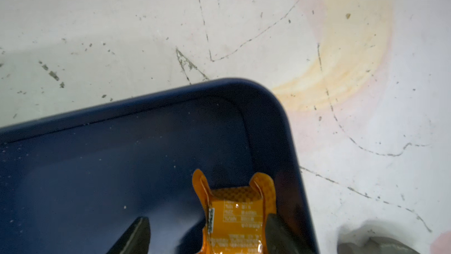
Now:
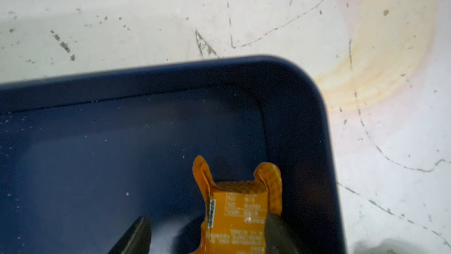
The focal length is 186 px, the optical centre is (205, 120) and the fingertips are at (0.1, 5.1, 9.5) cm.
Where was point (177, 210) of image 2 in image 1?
[175, 218]
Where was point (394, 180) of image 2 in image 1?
[368, 166]
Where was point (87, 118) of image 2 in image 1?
[81, 141]
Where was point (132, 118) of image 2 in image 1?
[123, 136]
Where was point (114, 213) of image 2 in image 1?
[114, 226]
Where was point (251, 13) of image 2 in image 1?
[226, 27]
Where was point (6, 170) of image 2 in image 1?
[7, 198]
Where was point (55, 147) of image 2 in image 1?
[52, 171]
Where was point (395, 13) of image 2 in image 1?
[356, 15]
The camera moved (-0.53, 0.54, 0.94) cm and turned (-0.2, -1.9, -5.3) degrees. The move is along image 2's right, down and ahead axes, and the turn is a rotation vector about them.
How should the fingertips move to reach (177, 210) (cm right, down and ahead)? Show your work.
Same point in image 1: (175, 218)
Lens distortion: small
Corrected for the turn = (175, 218) rotated by (0.2, 1.9, 5.3) degrees = (173, 214)
Disparity in x = 173 - 177 = -4 px, too small to triangulate
Estimated depth ≈ 11.2 cm
Right of the camera ≈ -1.7 cm
Down from the camera ≈ 5.1 cm
From the fingertips = (right, down, depth) - fingertips = (-1.7, 5.1, 11.2) - (0.1, 5.1, 9.5) = (-1.8, 0.0, 1.7) cm
If I closed now, would that point be between the fingertips? maybe
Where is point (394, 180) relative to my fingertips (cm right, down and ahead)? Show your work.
Same point in image 1: (368, 166)
Lens distortion: small
Corrected for the turn = (368, 166) rotated by (0.2, 1.9, 5.3) degrees = (374, 182)
Disparity in x = 374 - 394 = -20 px
Pixels from centre = 374 - 205 = 169 px
Depth = (focal length * move right - pixels from centre * move ahead) / disparity = (186 * (-0.53) - 169 * 0.94) / (-20) = (-98.58 - 158.86) / (-20) = -257.44 / (-20) = 12.9 cm
Right of the camera ≈ 13.1 cm
Down from the camera ≈ 3.9 cm
From the fingertips = (right, down, depth) - fingertips = (13.1, 3.9, 12.9) - (0.1, 5.1, 9.5) = (13.0, -1.2, 3.4) cm
If I closed now, would that point be between the fingertips? no
